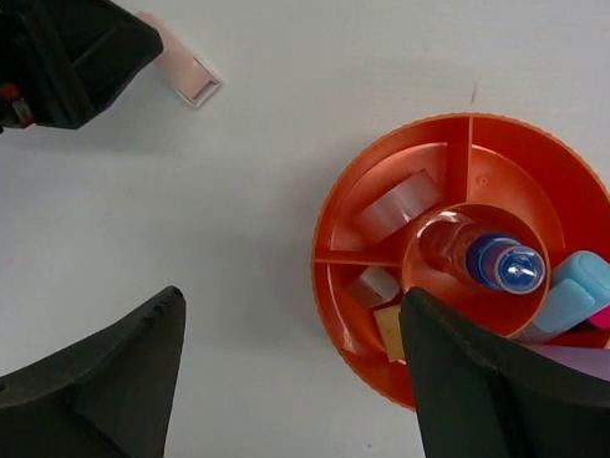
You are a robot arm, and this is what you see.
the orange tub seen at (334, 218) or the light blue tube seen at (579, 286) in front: the light blue tube
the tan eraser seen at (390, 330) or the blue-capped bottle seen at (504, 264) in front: the blue-capped bottle
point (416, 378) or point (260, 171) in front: point (416, 378)
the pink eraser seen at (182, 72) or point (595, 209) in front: point (595, 209)
